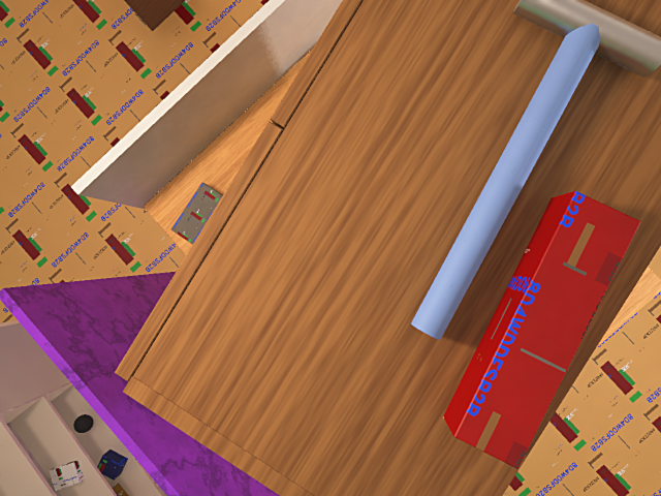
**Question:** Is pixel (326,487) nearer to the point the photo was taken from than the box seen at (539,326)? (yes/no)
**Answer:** no

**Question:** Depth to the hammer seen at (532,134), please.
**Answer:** I'd estimate 319mm.

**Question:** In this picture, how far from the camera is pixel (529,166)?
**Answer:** Maybe 321mm.

